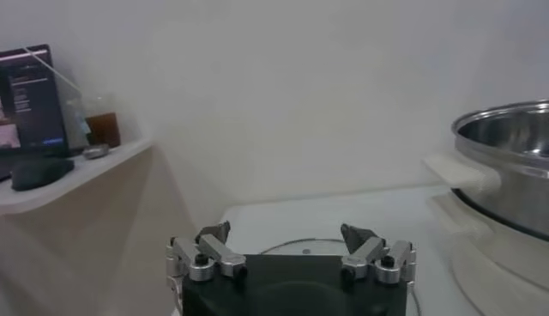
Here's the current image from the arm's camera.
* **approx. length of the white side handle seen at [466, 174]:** 8.1 cm.
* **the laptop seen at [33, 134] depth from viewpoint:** 68.6 cm.
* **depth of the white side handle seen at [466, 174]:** 28.6 cm.
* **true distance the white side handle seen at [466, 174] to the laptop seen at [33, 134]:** 89.0 cm.
